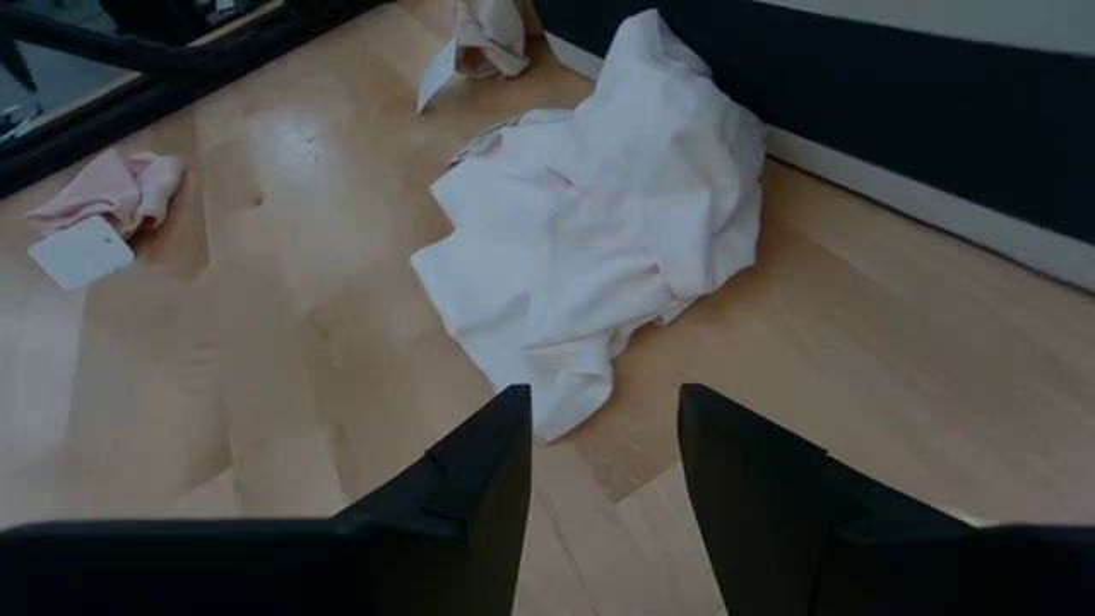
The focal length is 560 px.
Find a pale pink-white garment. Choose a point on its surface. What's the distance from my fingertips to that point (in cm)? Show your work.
Where the fingertips would meet: at (606, 406), depth ≈ 10.9 cm
Pale pink-white garment: at (591, 242), depth ≈ 21.5 cm
Ahead = object depth - fingertip depth = 21.5 - 10.9 = 10.6 cm
Right of the fingertips ≈ 0.4 cm
Down from the fingertips ≈ -4.5 cm
Distance = √(ahead² + right² + down²) = √(10.6² + 0.4² + (-4.5)²) = 11.5 cm
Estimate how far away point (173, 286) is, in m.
0.337
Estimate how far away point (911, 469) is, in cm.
16.8
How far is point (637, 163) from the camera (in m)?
0.204
